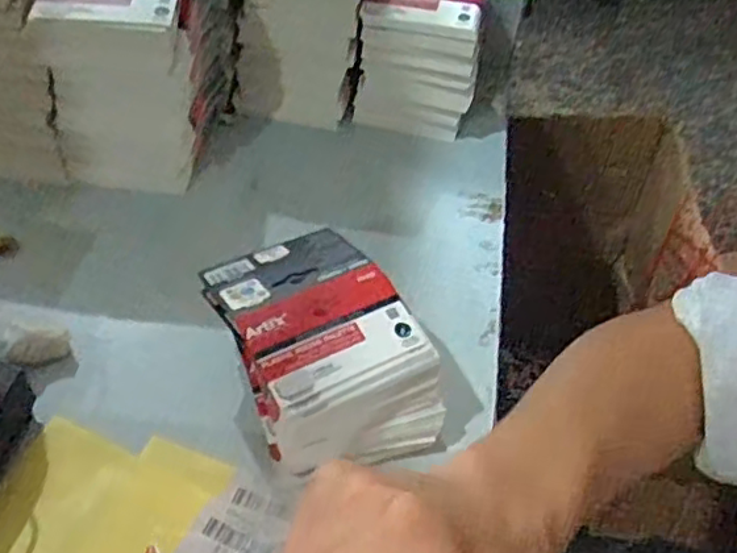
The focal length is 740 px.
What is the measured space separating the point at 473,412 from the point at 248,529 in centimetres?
17.1

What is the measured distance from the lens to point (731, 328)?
326 millimetres

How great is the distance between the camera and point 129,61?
0.554 metres

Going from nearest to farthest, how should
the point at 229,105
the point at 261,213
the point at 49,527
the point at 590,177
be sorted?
the point at 49,527 → the point at 261,213 → the point at 229,105 → the point at 590,177

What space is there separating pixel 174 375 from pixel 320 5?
1.117 ft

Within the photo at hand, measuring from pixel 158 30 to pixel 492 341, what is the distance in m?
0.332

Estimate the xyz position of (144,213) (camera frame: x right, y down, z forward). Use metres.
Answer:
(-0.191, -0.053, 0.628)

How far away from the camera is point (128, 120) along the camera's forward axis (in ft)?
1.952

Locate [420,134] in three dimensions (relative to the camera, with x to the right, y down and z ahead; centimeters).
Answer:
(4.9, -13.4, 71.4)

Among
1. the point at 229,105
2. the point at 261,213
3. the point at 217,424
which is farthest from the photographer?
the point at 229,105

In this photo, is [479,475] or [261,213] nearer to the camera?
[479,475]

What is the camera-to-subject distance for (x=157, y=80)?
56.7cm

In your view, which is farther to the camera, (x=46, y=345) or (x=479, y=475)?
(x=46, y=345)

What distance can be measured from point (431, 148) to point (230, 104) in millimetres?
195

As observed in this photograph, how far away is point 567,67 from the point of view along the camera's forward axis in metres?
0.902

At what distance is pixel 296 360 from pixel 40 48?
31.6 centimetres

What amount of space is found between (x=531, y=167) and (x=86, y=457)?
0.722 metres

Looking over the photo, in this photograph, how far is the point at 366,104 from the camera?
70.4 cm

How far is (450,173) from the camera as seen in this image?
681 millimetres

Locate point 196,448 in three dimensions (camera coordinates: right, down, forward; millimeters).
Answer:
(-113, 113, 480)

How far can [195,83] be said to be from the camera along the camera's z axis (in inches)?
23.52

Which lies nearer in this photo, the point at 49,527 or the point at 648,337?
the point at 648,337

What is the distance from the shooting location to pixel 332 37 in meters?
0.663
